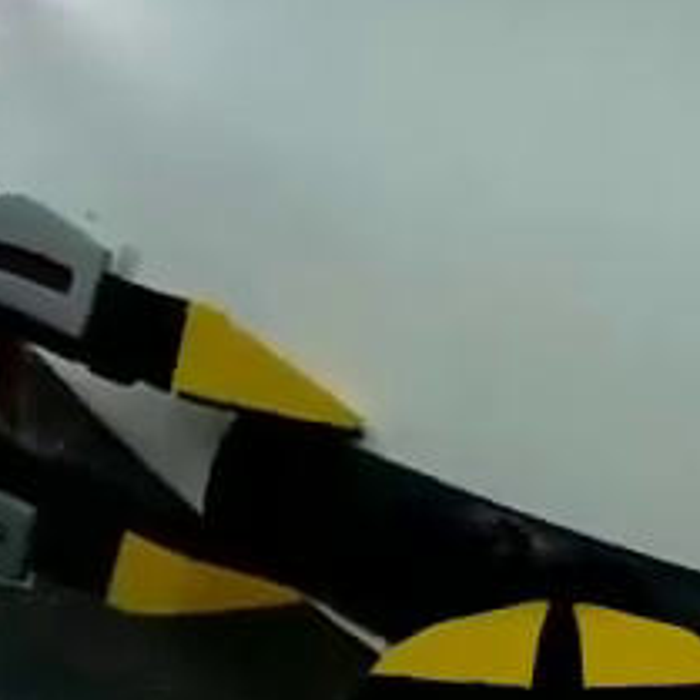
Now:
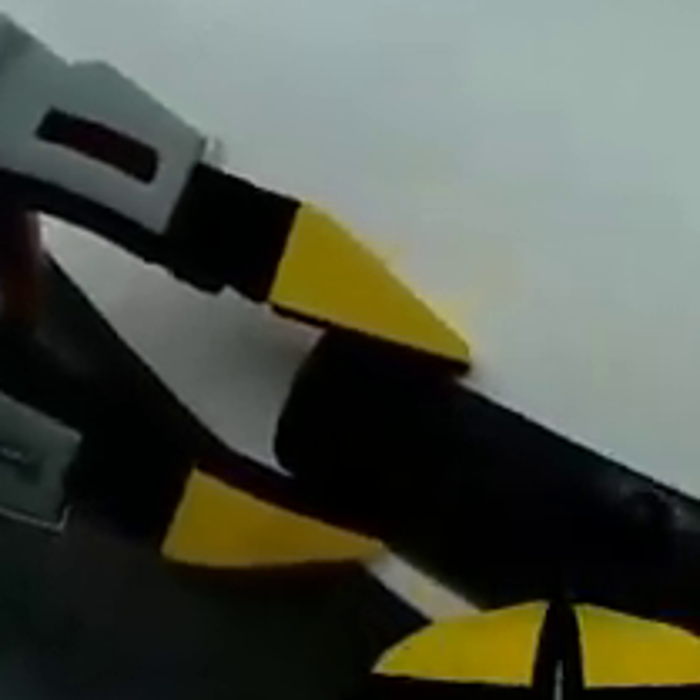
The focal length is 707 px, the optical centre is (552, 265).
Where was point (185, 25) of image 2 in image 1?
[125, 128]
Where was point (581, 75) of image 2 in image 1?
[447, 138]
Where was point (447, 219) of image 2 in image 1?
[342, 284]
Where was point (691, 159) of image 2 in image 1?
[544, 202]
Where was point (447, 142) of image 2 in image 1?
[339, 215]
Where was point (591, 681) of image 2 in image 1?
on the gripper
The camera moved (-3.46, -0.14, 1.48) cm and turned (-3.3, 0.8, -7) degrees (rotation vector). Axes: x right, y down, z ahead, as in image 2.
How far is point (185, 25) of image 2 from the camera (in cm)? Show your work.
Match in image 1: (125, 128)
Lens distortion: too large to triangulate
Estimated depth ≈ 24.5 cm
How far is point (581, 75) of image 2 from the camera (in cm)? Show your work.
Match in image 1: (447, 138)
Lens distortion: small
With the camera's turn undone = (447, 138) rotated by (3.3, -0.8, 7) degrees = (455, 83)
Disparity in x = 455 - 581 = -126 px
Pixels from centre = 455 - 552 = -97 px
Depth = (focal length × move right - pixels from centre × move ahead) / disparity = (707 × (-3.46) - (-97) × 1.48) / (-126) = (-2446.22 - (-143.56)) / (-126) = -2302.66 / (-126) = 18.3 cm
